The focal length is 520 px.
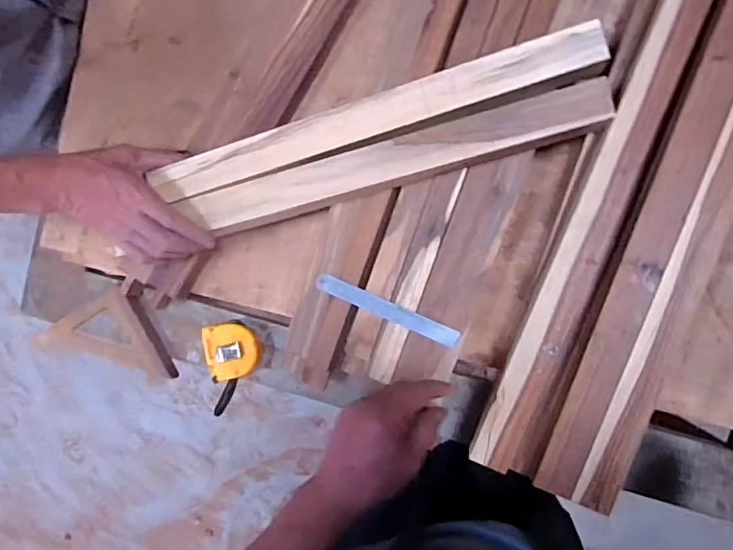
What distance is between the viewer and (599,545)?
1260 millimetres

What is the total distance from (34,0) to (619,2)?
63.5 centimetres

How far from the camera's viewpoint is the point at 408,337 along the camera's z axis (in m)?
0.578

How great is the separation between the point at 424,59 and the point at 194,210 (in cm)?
30.2

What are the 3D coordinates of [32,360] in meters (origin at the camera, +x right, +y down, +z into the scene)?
(-0.926, 0.242, 1.488)

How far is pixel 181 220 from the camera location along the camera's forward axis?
1.881 feet

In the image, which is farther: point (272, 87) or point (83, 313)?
point (83, 313)

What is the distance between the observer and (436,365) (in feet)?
1.871

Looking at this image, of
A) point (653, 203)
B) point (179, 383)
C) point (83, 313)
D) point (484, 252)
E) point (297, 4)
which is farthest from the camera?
point (179, 383)

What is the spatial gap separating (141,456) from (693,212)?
144.6cm

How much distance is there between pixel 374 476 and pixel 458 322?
0.218 metres

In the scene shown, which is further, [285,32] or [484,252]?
[285,32]

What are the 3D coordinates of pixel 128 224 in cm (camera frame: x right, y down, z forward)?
(-25.2, -5.2, 57.4)

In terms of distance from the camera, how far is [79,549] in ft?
4.840

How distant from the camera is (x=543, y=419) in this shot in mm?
543

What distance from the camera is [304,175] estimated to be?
568 mm

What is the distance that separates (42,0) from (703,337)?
2.672 feet

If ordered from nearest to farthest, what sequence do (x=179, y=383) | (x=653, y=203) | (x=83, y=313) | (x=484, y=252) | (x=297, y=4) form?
(x=653, y=203) < (x=484, y=252) < (x=297, y=4) < (x=83, y=313) < (x=179, y=383)

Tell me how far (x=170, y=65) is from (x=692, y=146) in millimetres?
603

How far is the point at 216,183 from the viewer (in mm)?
591

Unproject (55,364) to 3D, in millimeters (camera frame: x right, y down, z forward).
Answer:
(-854, 251, 1474)

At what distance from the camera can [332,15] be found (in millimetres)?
622

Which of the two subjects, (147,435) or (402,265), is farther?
(147,435)
